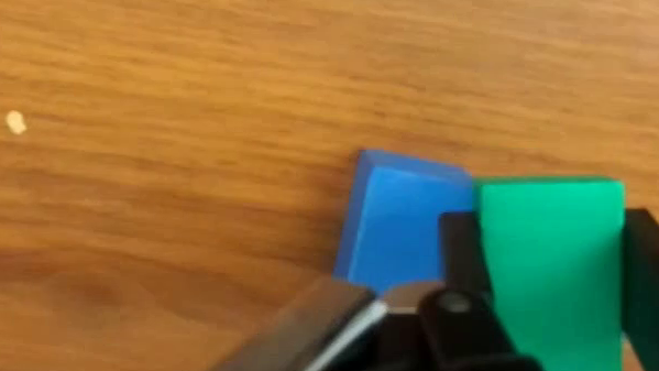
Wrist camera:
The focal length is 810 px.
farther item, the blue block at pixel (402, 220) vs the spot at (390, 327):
blue block at pixel (402, 220)
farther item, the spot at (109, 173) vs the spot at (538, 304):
spot at (109, 173)
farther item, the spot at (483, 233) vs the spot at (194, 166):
spot at (194, 166)
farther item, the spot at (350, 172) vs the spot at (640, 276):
spot at (350, 172)
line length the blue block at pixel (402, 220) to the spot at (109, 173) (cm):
8.2
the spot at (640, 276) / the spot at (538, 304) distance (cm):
2.3
